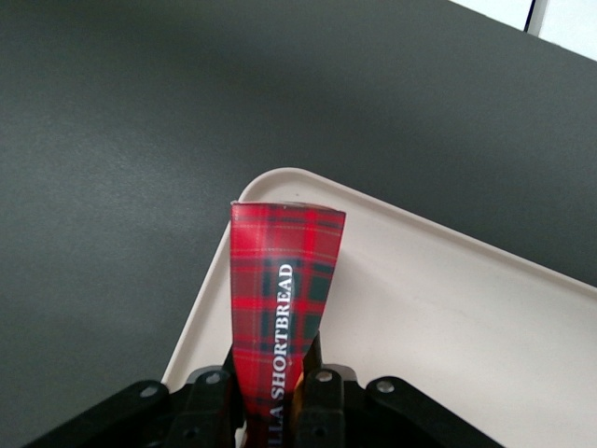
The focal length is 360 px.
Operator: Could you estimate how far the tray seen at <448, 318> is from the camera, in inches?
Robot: 9.4 in
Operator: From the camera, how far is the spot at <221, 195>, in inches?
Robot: 9.4 in
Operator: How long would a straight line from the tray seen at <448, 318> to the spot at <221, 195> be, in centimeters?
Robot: 17.1 cm
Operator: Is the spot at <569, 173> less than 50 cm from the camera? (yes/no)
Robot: Yes
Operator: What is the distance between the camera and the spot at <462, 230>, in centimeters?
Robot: 25.2 cm
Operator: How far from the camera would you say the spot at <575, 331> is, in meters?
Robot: 0.247 m
